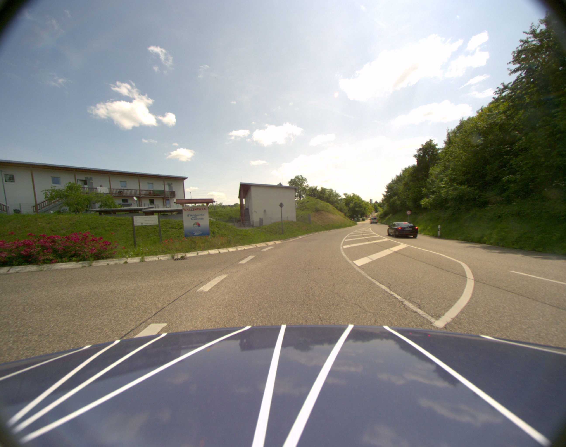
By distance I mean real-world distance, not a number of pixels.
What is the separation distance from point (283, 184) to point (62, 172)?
3067 cm

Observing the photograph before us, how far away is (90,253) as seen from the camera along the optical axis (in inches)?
285

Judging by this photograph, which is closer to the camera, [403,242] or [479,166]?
[403,242]

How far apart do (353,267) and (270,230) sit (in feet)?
39.4

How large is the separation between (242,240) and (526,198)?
19.1 m

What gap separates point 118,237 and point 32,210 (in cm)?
2802

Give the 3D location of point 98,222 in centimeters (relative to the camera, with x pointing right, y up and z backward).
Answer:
(-1058, 18, -1131)

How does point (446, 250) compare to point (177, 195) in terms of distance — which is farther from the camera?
point (177, 195)

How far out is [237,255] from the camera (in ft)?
32.2

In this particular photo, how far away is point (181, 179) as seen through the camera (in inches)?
1512

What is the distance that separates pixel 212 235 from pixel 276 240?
454cm

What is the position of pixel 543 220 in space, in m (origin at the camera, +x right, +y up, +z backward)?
(13.64, 0.26, -10.46)

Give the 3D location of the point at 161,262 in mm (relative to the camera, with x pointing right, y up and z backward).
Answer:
(-5021, -1486, -8119)

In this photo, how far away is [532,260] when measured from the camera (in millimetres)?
8726

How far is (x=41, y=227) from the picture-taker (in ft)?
33.2

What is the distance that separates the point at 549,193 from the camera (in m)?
11.7

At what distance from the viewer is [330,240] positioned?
1895cm

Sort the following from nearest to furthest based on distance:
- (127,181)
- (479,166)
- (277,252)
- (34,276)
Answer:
(34,276) → (277,252) → (479,166) → (127,181)

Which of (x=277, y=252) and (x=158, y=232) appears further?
(x=158, y=232)

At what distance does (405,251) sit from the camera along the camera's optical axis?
11.4m

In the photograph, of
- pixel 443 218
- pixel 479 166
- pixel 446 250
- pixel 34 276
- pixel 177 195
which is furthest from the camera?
pixel 177 195

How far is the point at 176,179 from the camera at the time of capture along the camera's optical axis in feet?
124

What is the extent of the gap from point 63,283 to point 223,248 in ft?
19.0
